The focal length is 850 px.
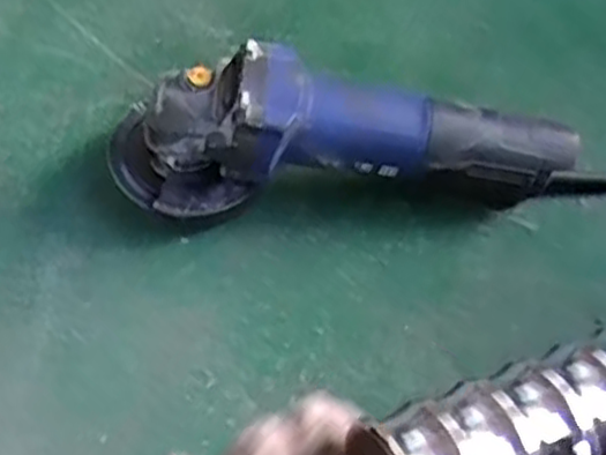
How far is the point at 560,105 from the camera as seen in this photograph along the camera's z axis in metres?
0.623

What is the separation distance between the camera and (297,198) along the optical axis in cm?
59.1

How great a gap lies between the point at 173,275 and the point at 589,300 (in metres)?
0.265

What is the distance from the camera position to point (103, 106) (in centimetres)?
61.6

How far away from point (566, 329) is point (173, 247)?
0.839ft

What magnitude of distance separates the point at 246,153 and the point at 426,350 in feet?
0.533

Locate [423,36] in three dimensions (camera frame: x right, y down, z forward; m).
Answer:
(0.091, -0.145, 0.653)

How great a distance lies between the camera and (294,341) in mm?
525

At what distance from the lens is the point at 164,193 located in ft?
1.771

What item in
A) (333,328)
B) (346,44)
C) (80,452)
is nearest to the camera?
(80,452)

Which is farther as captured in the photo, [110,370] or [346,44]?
[346,44]

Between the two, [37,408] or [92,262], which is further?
[92,262]

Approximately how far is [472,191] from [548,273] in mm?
75

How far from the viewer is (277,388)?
50.7 cm

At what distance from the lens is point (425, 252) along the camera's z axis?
1.841ft

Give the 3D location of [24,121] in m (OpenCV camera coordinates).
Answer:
(-0.197, -0.075, 0.607)

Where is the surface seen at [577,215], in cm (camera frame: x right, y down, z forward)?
(18.5, -0.8, 57.2)

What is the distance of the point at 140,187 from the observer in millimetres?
554

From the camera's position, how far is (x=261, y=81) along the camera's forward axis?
0.500 m

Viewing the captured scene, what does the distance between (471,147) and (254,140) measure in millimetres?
135

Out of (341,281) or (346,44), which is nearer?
(341,281)

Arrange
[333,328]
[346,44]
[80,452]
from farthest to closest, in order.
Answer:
[346,44]
[333,328]
[80,452]

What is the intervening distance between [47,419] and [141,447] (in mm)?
57
